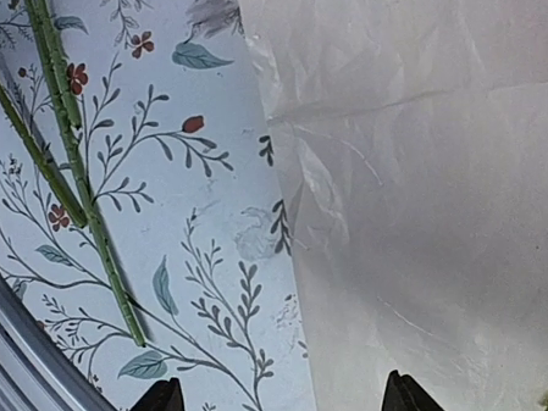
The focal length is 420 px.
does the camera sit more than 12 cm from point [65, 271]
yep
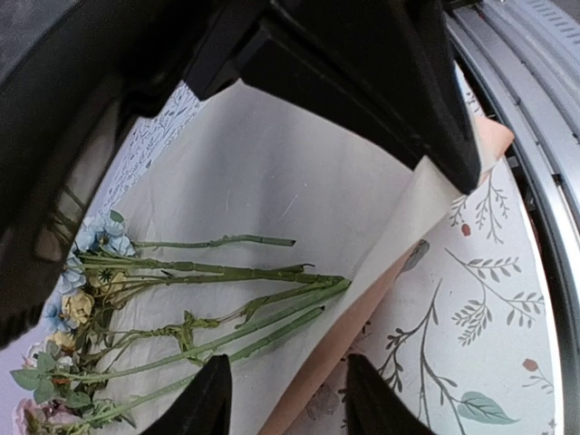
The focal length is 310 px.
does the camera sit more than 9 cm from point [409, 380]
yep
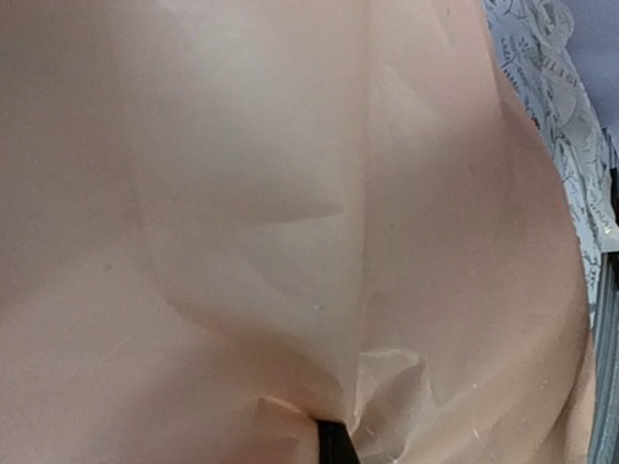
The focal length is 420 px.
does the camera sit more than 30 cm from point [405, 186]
nope
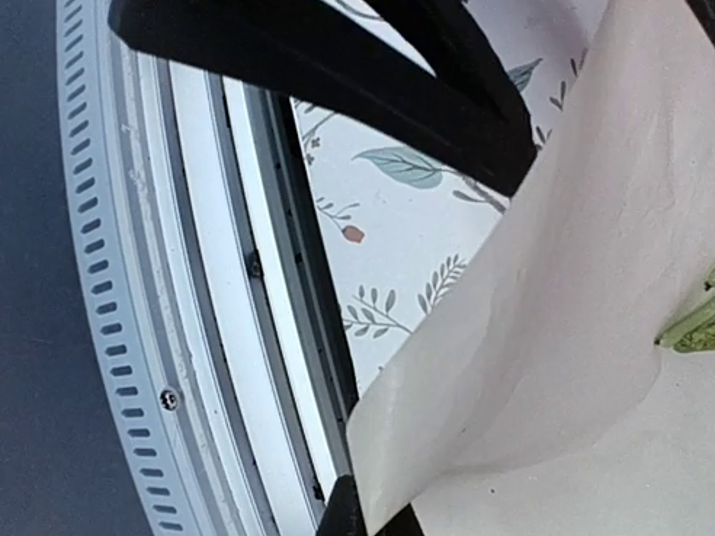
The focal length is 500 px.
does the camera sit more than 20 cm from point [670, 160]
nope
